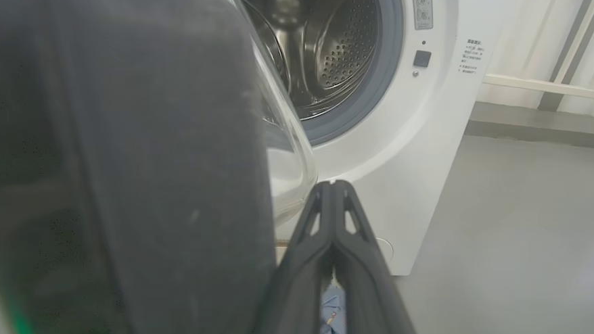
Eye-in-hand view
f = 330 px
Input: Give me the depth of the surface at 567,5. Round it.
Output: Around 106 cm
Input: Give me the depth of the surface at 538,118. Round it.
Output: Around 134 cm
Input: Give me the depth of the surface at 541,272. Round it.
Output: Around 72 cm
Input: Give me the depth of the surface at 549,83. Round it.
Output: Around 123 cm
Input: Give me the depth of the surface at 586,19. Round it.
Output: Around 105 cm
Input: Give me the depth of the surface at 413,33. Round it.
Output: Around 42 cm
